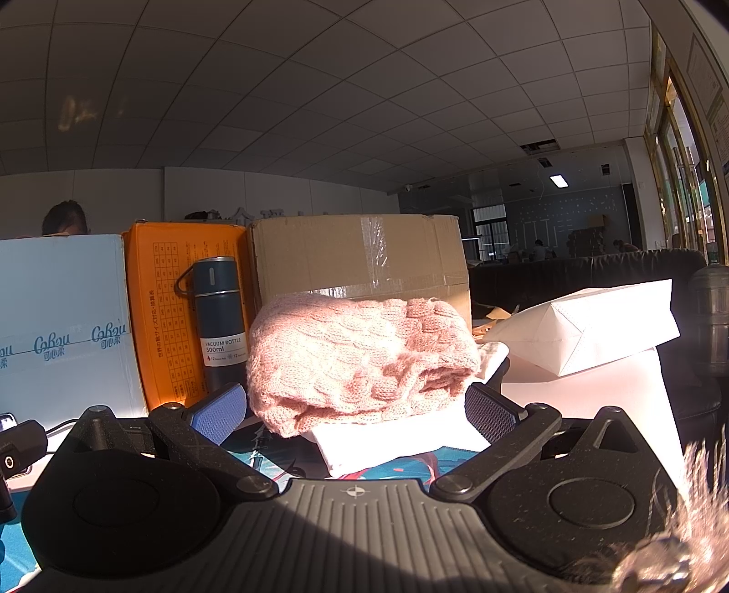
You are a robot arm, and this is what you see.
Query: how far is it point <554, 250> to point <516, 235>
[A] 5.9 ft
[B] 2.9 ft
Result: [B] 2.9 ft
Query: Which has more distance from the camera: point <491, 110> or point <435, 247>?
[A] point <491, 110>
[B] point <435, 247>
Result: [A] point <491, 110>
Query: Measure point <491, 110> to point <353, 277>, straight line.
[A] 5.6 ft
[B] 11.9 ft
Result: [B] 11.9 ft
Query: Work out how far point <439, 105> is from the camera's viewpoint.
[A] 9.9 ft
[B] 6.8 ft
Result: [A] 9.9 ft
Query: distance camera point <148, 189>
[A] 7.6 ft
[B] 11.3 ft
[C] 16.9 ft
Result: [B] 11.3 ft
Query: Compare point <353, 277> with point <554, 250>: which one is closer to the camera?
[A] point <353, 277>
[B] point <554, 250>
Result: [A] point <353, 277>
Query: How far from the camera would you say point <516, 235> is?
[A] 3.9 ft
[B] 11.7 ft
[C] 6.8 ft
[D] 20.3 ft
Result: [D] 20.3 ft
